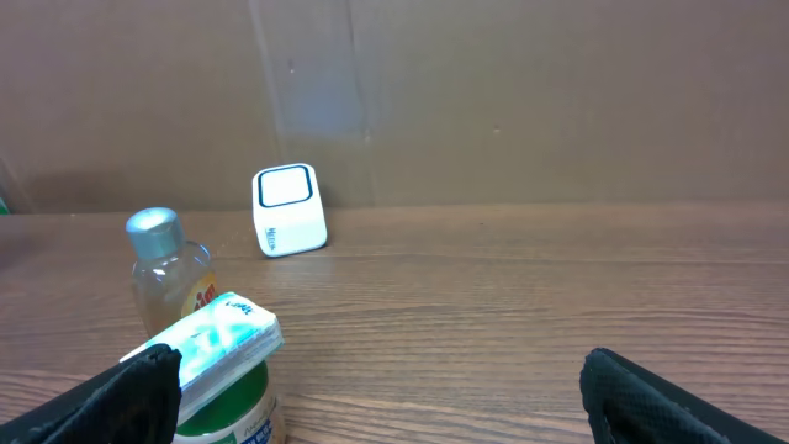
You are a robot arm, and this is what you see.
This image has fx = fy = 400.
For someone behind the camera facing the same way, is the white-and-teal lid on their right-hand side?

no

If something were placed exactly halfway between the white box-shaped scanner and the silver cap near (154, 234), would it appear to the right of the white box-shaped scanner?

no

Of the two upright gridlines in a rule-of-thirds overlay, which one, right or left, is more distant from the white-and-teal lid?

right

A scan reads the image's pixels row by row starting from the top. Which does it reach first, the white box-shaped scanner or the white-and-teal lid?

the white box-shaped scanner

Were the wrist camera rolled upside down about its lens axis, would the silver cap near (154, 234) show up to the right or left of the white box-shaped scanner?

right

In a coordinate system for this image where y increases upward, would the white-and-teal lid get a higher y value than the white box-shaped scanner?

no

